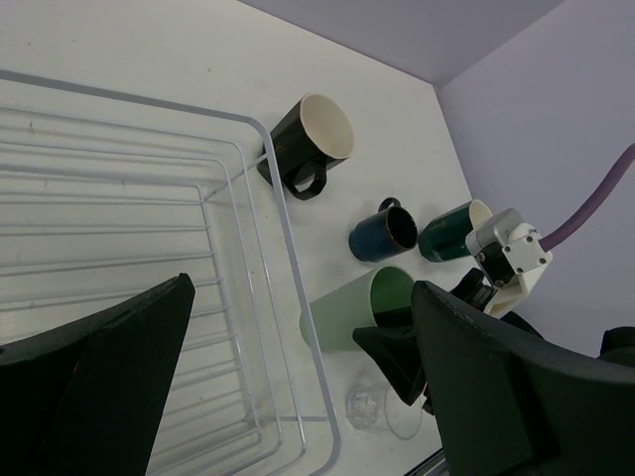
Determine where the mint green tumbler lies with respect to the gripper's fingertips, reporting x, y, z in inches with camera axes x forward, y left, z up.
(9.4, -1.5, -2.0)
